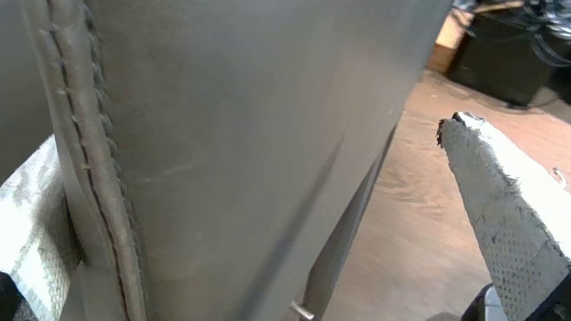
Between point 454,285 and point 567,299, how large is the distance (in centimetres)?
96.8

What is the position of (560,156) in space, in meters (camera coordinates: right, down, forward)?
(0.781, -0.013, 1.345)

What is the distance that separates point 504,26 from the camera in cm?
136.9

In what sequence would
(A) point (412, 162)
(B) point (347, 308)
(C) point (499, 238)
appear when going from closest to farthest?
(C) point (499, 238), (B) point (347, 308), (A) point (412, 162)

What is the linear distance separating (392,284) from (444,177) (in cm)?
38.2

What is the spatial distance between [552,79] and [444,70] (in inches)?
13.13

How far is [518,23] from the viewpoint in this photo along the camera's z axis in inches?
53.29

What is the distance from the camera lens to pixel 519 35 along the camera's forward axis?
4.465 feet

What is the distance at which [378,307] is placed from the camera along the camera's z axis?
2.972 ft

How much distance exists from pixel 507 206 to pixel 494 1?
1.518 metres

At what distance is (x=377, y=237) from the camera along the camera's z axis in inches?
40.45

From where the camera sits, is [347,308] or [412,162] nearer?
[347,308]

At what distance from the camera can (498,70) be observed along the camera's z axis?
1434 mm

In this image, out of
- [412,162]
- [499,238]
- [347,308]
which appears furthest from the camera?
[412,162]

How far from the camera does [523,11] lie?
1355 millimetres

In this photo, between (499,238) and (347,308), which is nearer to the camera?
(499,238)

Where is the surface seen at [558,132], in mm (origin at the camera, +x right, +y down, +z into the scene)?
(826, -88, 1430)

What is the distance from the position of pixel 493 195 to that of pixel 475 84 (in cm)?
149.9

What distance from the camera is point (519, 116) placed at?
1456 mm

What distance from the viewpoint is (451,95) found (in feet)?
4.885

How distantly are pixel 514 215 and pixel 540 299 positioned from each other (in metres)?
0.019

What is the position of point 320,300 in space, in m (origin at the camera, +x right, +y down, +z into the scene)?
(0.049, 0.204, 0.657)
